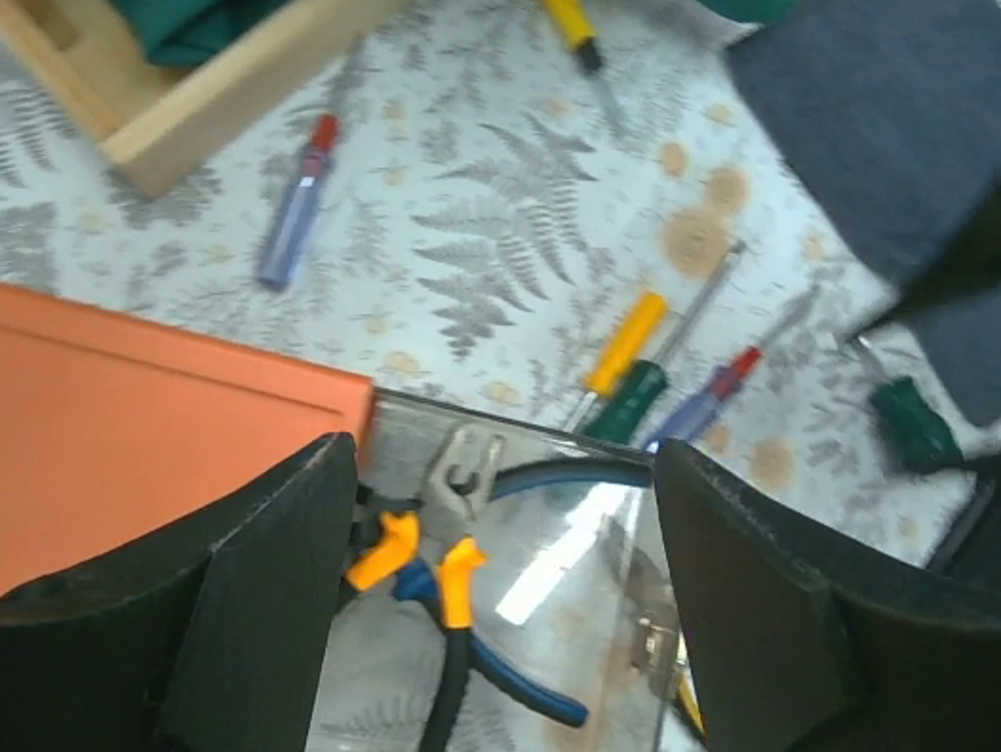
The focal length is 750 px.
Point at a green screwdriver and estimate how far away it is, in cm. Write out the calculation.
Position in the image: (920, 440)
Endpoints: (876, 415), (920, 392)
Apparent size = √((920 - 876)² + (415 - 392)²) = 50 px
True size ≈ 2.8 cm
Depth = focal length × true size / apparent size = 750 × 2.8 / 50 = 42.0 cm
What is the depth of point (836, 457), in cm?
45.7
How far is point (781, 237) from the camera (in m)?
0.469
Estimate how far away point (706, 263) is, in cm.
46.0
